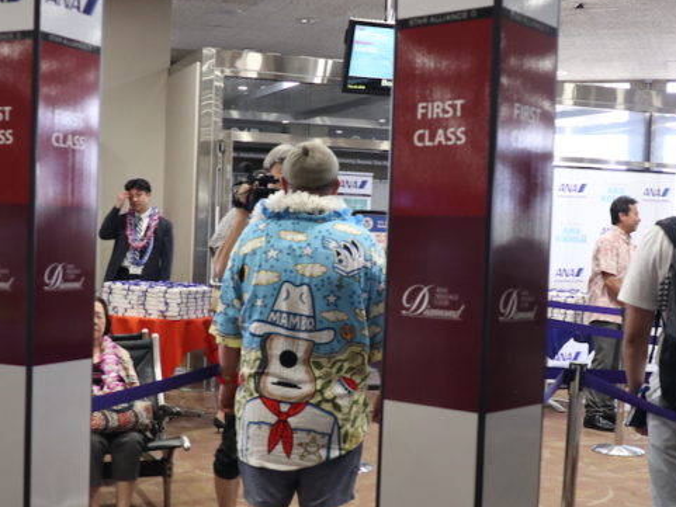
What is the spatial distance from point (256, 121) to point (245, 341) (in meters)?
6.68

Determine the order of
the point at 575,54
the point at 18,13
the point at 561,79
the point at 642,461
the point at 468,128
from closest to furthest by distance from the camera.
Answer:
the point at 468,128
the point at 18,13
the point at 642,461
the point at 575,54
the point at 561,79

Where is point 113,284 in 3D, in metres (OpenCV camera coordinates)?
(-1.50, 0.21, 6.41)

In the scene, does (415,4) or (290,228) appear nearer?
(415,4)

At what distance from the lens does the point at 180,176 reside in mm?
8418

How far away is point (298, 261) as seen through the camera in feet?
9.34

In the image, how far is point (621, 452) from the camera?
20.8ft

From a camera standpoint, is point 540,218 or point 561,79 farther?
point 561,79

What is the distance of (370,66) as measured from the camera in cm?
687

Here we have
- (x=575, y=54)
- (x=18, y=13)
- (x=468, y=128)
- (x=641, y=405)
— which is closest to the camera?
(x=468, y=128)

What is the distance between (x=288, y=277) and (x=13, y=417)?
0.88 meters

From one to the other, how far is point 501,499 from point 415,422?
236 millimetres

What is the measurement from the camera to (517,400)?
207 cm

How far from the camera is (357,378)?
291cm

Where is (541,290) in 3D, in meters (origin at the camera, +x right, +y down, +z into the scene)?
(0.44, 0.08, 2.12)

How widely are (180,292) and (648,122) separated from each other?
538 centimetres

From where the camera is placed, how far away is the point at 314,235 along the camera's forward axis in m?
2.88

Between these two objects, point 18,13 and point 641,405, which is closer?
point 18,13

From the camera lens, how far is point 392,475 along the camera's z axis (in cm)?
208

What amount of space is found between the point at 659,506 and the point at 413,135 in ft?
4.92

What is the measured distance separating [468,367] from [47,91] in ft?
4.07

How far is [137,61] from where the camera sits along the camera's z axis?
849 centimetres

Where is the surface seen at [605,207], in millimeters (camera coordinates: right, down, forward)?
(2387, -413, 8823)
